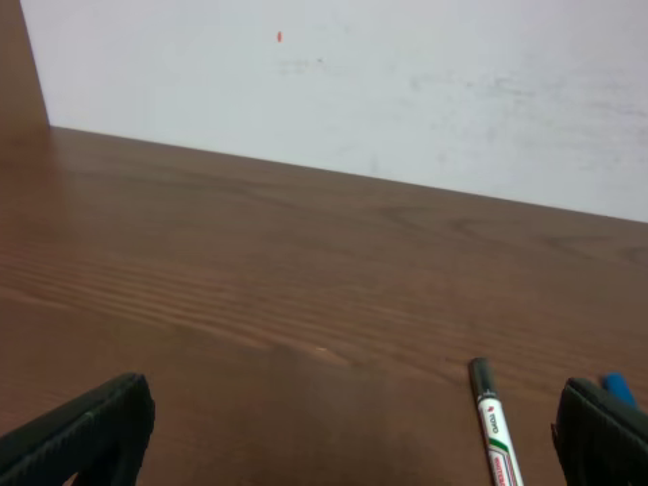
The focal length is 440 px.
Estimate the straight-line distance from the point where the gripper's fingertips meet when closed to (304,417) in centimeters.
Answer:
20.5

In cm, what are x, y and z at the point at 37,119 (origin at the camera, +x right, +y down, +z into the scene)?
(-44.4, -19.2, 70.4)

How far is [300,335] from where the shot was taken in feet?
1.144

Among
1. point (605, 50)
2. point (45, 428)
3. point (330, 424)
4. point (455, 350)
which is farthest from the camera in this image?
point (605, 50)

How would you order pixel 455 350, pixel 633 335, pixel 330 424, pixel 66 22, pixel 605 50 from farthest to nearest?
pixel 66 22 > pixel 605 50 > pixel 633 335 > pixel 455 350 > pixel 330 424

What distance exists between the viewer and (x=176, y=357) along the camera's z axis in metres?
0.323

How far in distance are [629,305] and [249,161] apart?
0.510m

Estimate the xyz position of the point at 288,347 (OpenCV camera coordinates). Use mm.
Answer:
(-27, 80, 336)

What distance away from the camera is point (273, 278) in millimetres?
411

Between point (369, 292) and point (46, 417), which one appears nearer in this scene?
point (46, 417)

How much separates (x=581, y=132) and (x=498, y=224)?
0.522ft

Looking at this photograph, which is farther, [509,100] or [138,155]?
[138,155]

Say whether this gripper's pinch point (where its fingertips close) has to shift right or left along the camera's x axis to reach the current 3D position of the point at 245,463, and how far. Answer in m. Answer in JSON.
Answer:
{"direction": "left", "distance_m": 0.050}

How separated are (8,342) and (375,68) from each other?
480 mm

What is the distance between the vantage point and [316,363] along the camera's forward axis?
324 millimetres

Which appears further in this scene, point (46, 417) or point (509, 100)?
point (509, 100)

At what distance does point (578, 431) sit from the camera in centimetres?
8.2

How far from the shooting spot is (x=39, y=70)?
2.254ft

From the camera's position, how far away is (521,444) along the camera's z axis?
273mm

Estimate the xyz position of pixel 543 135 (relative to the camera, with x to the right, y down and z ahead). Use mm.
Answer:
(284, -139, 548)

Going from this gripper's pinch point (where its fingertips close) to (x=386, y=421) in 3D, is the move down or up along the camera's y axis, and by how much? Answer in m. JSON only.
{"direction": "down", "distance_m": 0.083}

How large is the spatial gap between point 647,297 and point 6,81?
2.816ft

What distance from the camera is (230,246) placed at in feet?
1.492

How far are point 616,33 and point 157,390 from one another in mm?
585

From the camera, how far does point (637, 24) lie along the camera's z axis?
0.466 meters

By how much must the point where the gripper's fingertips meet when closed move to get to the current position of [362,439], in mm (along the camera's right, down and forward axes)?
(19, 89, 176)

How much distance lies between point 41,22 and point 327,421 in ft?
2.287
